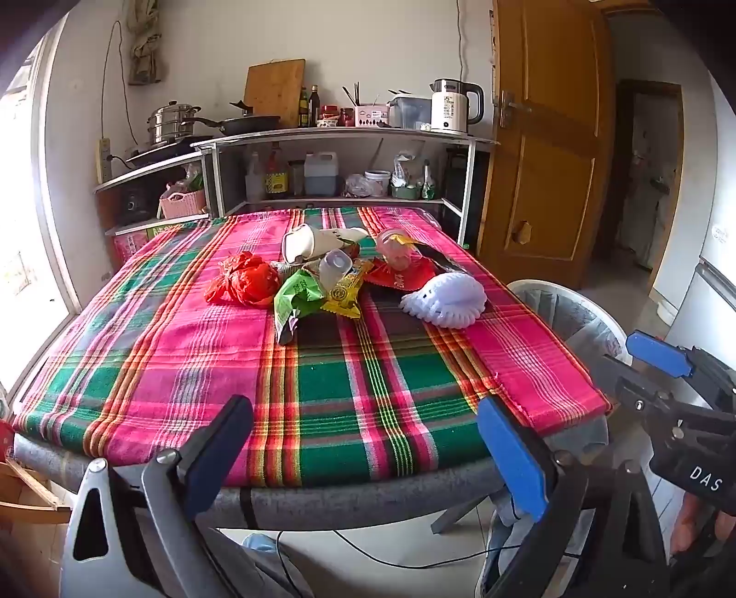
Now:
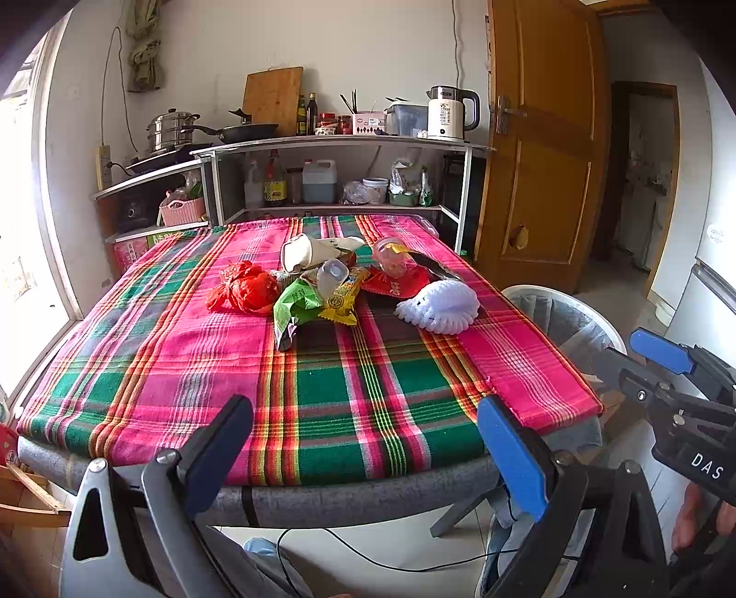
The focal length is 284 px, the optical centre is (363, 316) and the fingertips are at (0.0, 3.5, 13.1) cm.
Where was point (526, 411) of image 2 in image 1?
[535, 409]
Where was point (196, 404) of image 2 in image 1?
[193, 399]
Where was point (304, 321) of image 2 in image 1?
[305, 313]
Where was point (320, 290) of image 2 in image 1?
[322, 282]
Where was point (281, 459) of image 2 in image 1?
[281, 458]
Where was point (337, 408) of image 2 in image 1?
[340, 404]
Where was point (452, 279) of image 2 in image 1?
[458, 272]
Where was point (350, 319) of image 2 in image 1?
[354, 312]
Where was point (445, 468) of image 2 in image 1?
[453, 469]
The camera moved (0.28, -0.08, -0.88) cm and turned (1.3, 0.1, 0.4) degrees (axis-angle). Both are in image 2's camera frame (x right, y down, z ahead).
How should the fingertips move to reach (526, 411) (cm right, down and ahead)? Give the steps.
Same point in image 1: (535, 409)
Lens distortion: too large to triangulate
Depth ≈ 17.4 cm
Right of the camera ≈ 11.9 cm
Down from the camera ≈ 7.0 cm
From the fingertips = (right, down, depth) - fingertips = (11.9, 7.0, 17.4) - (0.0, 3.5, 13.1) = (11.9, 3.5, 4.3) cm
Would closing now pinch that exact spot? no
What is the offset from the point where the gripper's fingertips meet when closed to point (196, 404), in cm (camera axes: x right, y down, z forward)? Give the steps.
Same point in image 1: (193, 399)
Lens distortion: too large to triangulate
Depth ≈ 18.2 cm
Right of the camera ≈ -12.8 cm
Down from the camera ≈ 6.7 cm
From the fingertips = (right, down, depth) - fingertips = (-12.8, 6.7, 18.2) - (0.0, 3.5, 13.1) = (-12.8, 3.2, 5.1) cm
Would closing now pinch that exact spot? no
